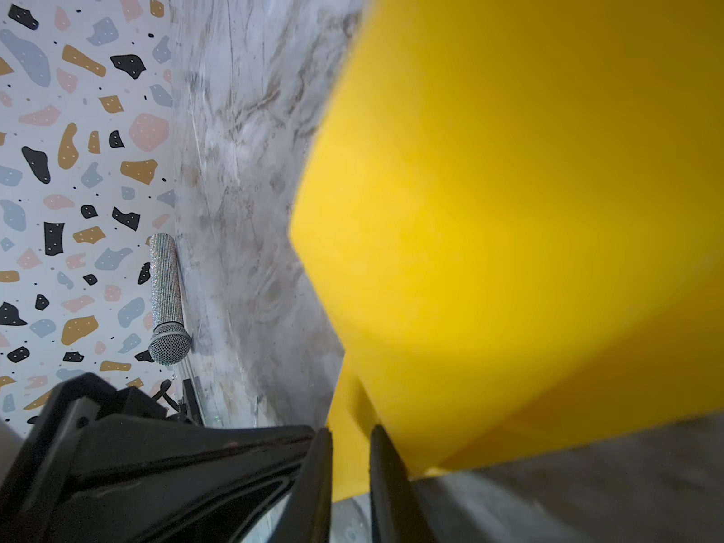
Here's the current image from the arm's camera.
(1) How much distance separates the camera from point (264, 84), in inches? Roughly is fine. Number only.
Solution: 6
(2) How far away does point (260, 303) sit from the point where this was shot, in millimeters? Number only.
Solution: 185
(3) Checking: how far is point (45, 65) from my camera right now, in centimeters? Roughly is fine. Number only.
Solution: 42
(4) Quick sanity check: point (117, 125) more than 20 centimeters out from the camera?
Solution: yes
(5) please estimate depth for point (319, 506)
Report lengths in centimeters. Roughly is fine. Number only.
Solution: 6
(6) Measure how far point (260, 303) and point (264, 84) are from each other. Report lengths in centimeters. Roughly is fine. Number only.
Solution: 12
